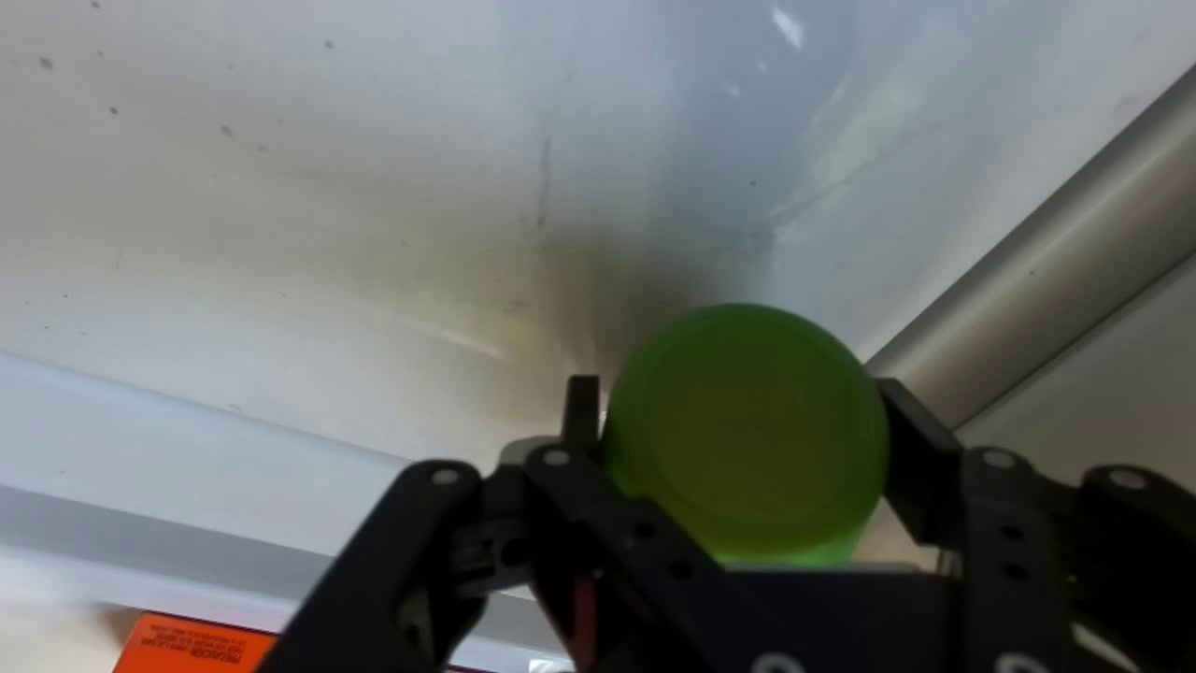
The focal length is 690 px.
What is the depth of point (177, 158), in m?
0.17
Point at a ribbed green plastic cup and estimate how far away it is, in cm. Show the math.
Pixel: (745, 433)
Opposite edges: (623, 369), (877, 498)
Apparent size = sqrt((877 - 623)**2 + (498 - 369)**2) = 285 px
Physical size ~ 5.8 cm
Depth = focal length * physical size / apparent size = 690 * 5.8 / 285 = 14.0 cm
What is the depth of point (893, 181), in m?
0.18
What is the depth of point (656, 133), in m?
0.17
